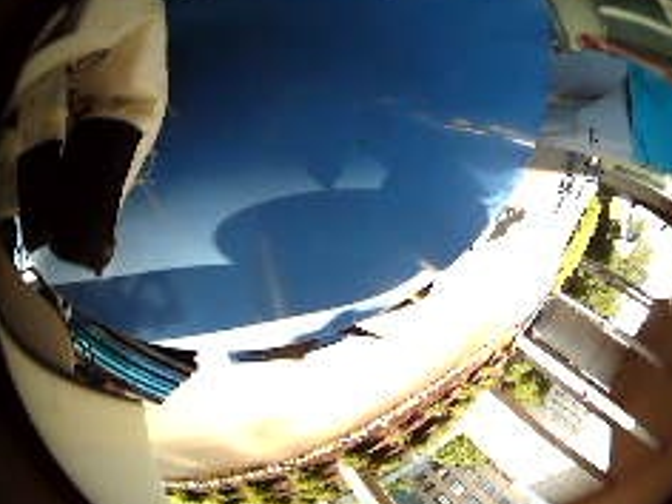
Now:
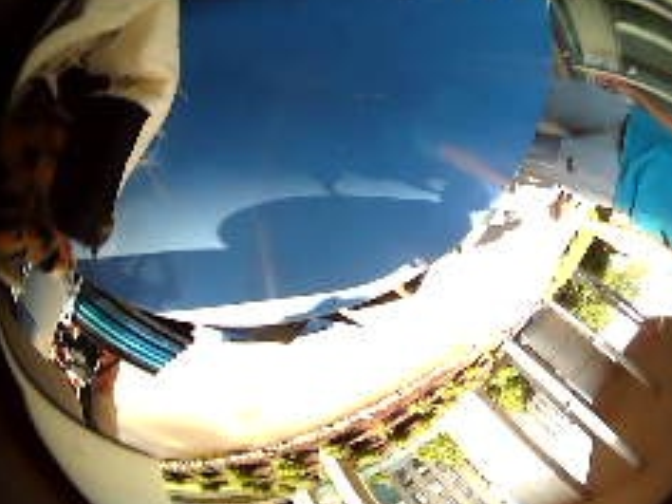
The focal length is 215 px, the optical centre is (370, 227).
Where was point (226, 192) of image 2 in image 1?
[220, 199]
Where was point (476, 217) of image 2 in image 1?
[488, 212]
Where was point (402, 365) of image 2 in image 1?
[416, 370]
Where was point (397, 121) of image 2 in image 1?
[403, 111]
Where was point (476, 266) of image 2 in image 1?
[484, 264]
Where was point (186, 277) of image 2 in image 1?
[188, 299]
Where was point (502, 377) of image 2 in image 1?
[516, 373]
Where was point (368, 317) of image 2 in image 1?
[381, 326]
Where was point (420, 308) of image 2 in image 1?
[431, 311]
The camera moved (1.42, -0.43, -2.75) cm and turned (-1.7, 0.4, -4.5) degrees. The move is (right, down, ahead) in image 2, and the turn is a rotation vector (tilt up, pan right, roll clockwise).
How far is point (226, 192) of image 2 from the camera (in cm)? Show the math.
In image 1: (220, 199)
Lens distortion: too large to triangulate
Depth ≈ 19.4 cm
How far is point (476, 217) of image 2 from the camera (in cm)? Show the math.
In image 1: (488, 212)
Lens distortion: too large to triangulate
Depth ≈ 46.8 cm
